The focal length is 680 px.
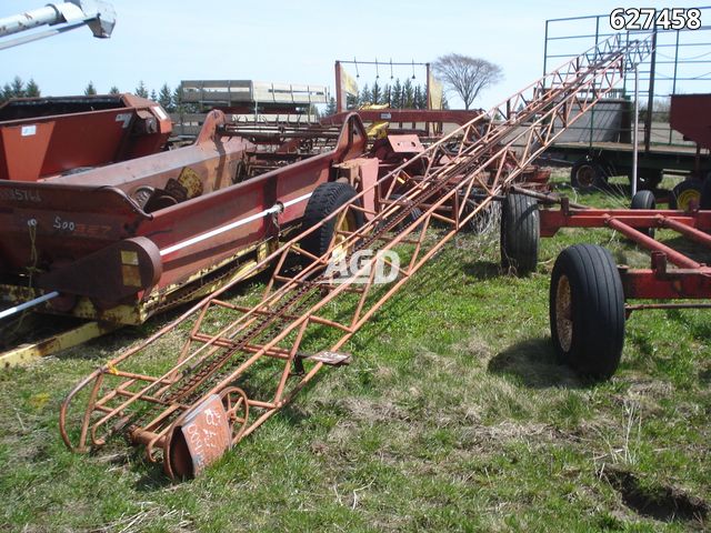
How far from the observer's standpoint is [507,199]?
22.4ft

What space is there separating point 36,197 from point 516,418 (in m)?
3.90

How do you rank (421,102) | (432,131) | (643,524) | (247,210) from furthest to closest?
(421,102), (432,131), (247,210), (643,524)

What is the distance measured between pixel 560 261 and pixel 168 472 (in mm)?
2878

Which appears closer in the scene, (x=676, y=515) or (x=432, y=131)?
(x=676, y=515)

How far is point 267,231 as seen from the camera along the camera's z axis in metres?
6.58

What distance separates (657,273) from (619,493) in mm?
1485

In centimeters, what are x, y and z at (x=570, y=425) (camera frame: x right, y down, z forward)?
(122, 91, 387)

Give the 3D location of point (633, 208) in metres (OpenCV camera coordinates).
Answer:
(3.44, -0.72, 8.41)

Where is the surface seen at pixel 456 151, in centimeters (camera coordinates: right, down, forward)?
(132, -151, 895)

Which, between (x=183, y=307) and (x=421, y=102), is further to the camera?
(x=421, y=102)

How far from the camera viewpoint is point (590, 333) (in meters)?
4.15

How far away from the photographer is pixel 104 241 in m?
5.16

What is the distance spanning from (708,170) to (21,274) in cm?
983

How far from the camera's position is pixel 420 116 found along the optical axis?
10.4m

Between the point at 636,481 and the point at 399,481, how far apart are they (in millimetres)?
1155

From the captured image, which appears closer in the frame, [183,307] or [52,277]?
[52,277]

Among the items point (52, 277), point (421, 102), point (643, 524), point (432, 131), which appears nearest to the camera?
point (643, 524)

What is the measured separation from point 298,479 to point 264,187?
3.52 m

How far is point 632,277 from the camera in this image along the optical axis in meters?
4.27

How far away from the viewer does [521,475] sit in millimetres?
3395

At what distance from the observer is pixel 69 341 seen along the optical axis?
5.08 metres

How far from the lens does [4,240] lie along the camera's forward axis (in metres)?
5.62
